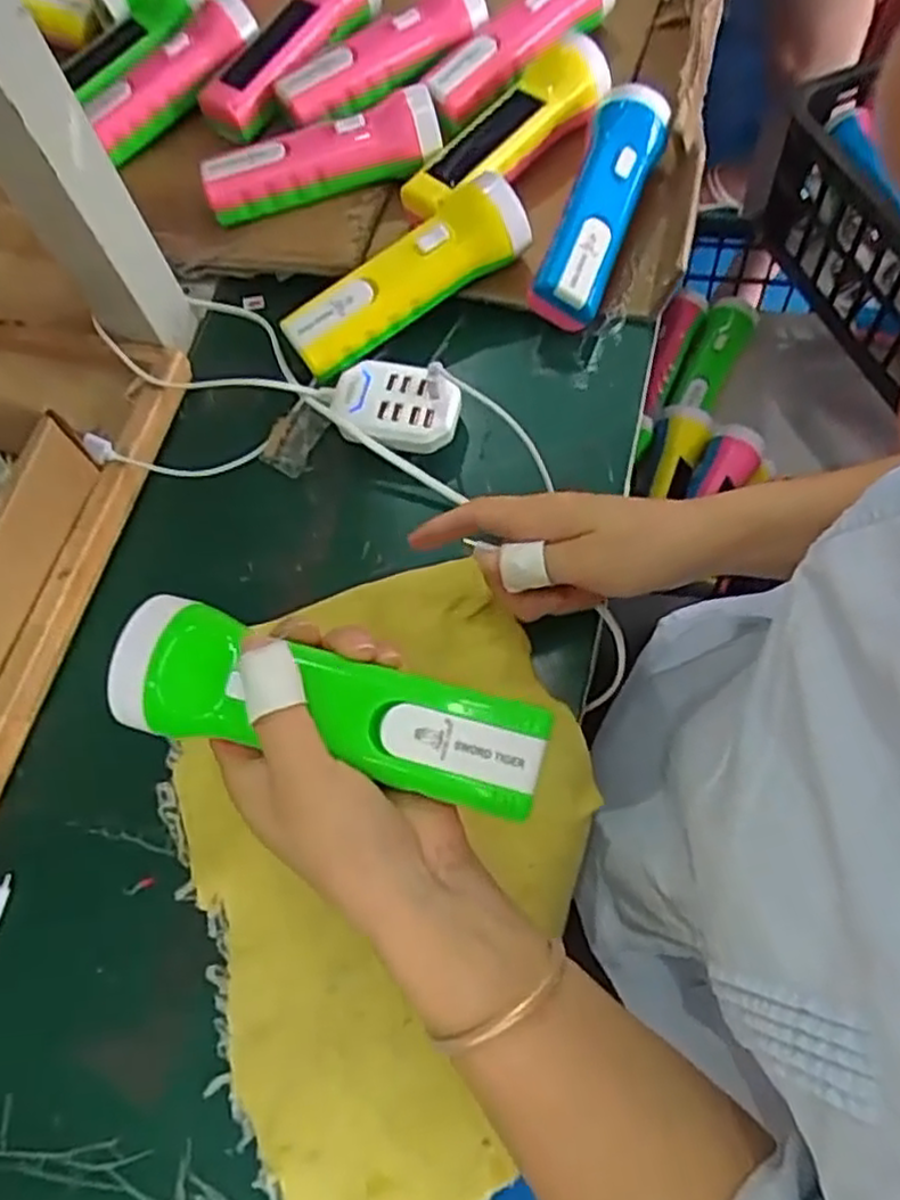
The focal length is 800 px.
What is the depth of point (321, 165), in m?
0.532
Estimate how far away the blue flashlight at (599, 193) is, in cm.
52.4
